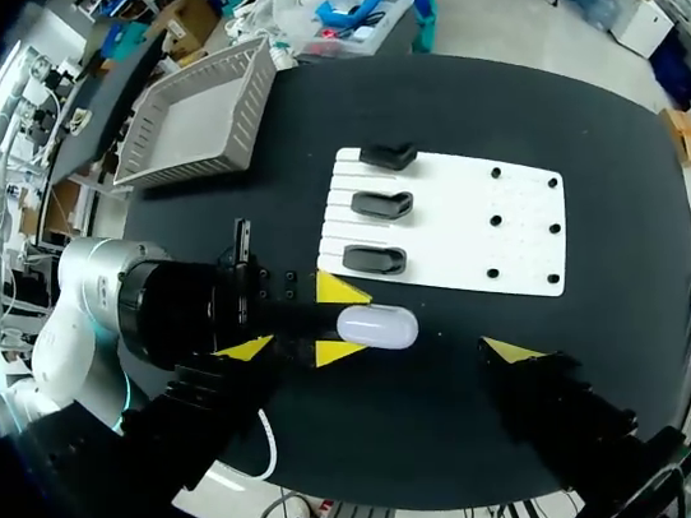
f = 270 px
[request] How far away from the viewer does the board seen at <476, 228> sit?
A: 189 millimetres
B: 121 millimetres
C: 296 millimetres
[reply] C
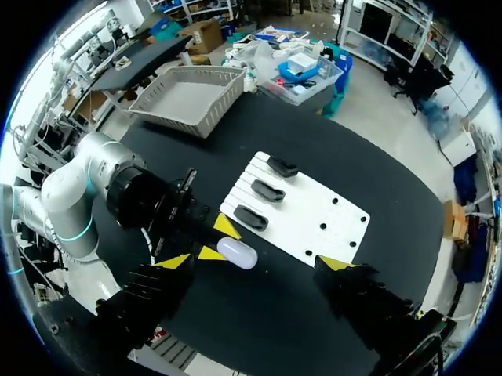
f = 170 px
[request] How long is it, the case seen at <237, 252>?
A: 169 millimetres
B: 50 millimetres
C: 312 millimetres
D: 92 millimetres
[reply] B
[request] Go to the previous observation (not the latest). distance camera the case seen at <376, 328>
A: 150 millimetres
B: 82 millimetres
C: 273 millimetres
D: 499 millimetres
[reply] A
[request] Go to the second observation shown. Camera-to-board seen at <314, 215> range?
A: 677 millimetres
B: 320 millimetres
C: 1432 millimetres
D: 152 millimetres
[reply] B
